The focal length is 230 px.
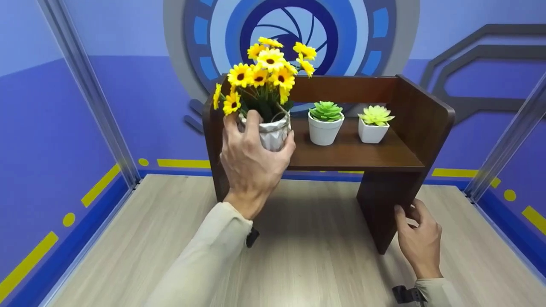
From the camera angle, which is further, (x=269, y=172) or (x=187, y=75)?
(x=187, y=75)

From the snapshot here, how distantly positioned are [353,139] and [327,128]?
0.289ft

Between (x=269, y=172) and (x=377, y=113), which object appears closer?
(x=269, y=172)

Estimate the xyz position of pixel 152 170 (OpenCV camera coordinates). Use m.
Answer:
(-0.423, 0.077, 0.813)

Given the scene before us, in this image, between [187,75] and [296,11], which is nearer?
[296,11]

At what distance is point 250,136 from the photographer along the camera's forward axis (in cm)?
31.0

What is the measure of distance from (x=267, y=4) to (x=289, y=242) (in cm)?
58.9

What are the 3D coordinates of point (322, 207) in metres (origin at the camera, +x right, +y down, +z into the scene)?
(0.167, 0.184, 0.711)

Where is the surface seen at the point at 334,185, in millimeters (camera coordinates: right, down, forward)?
(223, 127, 786)

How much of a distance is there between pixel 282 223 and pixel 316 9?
55.9 centimetres

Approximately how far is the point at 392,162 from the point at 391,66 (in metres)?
0.29

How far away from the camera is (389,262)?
0.56m

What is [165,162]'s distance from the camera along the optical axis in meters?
0.80

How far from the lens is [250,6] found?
513mm

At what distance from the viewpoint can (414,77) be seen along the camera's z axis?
59.3 centimetres

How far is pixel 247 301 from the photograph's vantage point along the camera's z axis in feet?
1.61

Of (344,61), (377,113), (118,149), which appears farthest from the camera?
(118,149)

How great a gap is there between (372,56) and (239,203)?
50.3 cm

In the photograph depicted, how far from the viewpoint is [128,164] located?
2.585 feet

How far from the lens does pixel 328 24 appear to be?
53.3 centimetres

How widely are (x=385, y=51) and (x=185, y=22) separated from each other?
19.43 inches

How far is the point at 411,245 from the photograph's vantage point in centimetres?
42.7

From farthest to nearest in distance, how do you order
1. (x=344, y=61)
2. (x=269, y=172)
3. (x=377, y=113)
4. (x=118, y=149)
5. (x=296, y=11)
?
(x=118, y=149) → (x=344, y=61) → (x=296, y=11) → (x=377, y=113) → (x=269, y=172)
